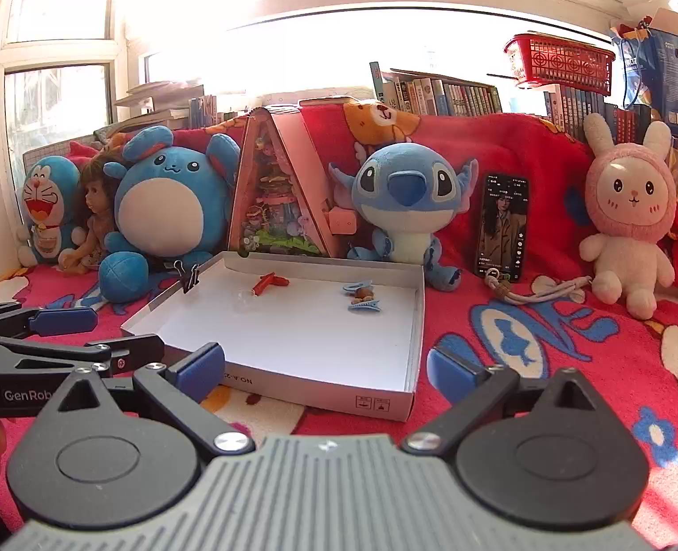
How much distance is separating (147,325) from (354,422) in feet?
0.836

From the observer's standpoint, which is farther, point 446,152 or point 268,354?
point 446,152

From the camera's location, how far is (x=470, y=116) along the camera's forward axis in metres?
0.496

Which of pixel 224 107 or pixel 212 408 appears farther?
pixel 224 107

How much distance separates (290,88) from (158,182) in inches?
16.74

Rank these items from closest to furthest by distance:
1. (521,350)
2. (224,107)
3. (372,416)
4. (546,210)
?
(372,416)
(521,350)
(546,210)
(224,107)

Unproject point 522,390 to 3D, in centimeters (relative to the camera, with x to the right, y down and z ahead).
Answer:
(5.1, 3.2, 7.7)

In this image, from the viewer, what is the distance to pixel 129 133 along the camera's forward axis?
0.511 meters

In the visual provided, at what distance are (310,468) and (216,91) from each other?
2.319 ft

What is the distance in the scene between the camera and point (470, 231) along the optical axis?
0.481m

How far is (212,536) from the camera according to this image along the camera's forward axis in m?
0.033

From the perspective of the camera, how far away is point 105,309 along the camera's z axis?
38.5cm

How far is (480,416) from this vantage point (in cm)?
6.5

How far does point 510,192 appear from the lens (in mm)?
450

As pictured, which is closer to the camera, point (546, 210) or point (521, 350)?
point (521, 350)

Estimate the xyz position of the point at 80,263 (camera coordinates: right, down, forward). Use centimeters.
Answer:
(-51.4, -2.1, 51.0)

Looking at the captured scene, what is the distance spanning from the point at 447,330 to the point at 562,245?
0.925 feet

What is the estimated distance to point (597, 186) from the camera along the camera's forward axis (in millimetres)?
368

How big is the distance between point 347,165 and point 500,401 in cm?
48.2

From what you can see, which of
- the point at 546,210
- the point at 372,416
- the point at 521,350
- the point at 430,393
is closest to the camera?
the point at 372,416

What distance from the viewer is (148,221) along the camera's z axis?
0.430 meters

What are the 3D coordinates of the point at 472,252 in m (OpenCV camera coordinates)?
(0.206, -0.034, 0.482)

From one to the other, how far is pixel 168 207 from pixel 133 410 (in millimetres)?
427
